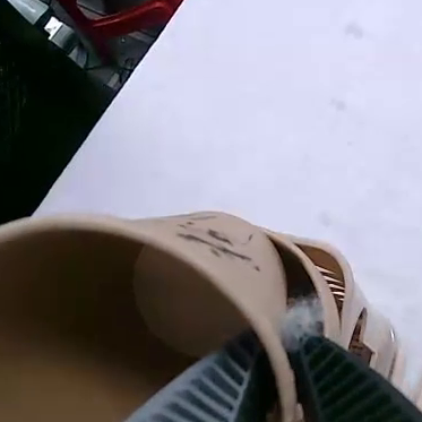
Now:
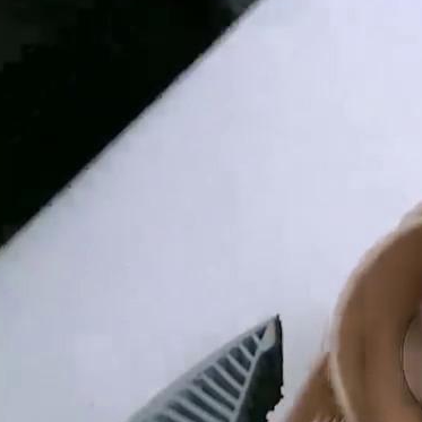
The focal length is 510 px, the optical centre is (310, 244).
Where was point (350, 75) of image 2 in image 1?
[196, 154]
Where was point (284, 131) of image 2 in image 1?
[155, 212]
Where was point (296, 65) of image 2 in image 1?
[154, 157]
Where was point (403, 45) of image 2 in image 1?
[231, 121]
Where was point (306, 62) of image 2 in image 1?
[160, 154]
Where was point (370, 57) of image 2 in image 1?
[208, 136]
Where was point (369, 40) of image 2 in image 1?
[204, 124]
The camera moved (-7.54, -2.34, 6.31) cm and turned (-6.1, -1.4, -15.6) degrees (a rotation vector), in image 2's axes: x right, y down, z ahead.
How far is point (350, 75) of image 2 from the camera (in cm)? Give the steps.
Same point in image 1: (196, 154)
Lens distortion: small
With the camera's turn undone = (196, 154) rotated by (6.1, 1.4, 15.6) degrees = (242, 71)
Shift in x = 242 - 350 = -108 px
Pixels from centre = 242 - 310 = -68 px
Depth = (focal length × move right - pixels from centre × move ahead) / shift = (510 × (-7.54) - (-68) × 6.31) / (-108) = (-3845.4 - (-429.08)) / (-108) = -3416.32 / (-108) = 31.6 cm
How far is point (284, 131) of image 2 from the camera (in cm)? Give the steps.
Same point in image 1: (155, 212)
Lens distortion: small
With the camera's turn undone = (155, 212) rotated by (6.1, 1.4, 15.6) degrees = (188, 118)
Shift in x = 188 - 284 = -96 px
Pixels from centre = 188 - 310 = -122 px
Depth = (focal length × move right - pixels from centre × move ahead) / shift = (510 × (-7.54) - (-122) × 6.31) / (-96) = (-3845.4 - (-769.82)) / (-96) = -3075.58 / (-96) = 32.0 cm
